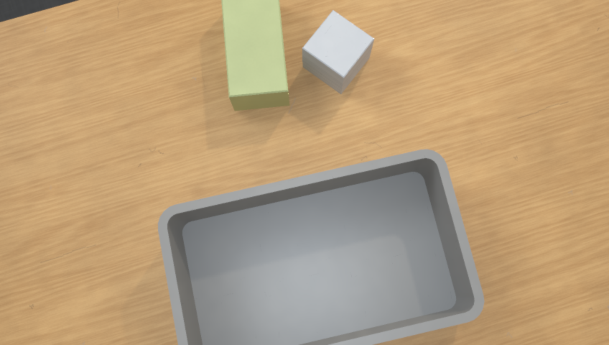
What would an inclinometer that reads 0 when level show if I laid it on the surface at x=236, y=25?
roughly 0 degrees

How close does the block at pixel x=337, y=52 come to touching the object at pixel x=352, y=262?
roughly 5.6 cm

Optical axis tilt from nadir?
roughly 11 degrees

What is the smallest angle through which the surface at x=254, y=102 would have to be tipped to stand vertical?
roughly 0 degrees

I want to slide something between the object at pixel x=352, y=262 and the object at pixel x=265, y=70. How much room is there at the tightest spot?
roughly 5.6 cm

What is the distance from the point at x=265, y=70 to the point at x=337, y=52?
roughly 4.5 cm

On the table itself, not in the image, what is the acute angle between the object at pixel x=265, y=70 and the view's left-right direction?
roughly 84 degrees

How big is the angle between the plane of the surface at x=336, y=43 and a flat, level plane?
roughly 0 degrees

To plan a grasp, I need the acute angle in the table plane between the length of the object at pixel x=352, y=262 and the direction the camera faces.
roughly 79 degrees

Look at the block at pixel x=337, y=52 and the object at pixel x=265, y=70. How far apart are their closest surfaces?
roughly 1.1 cm

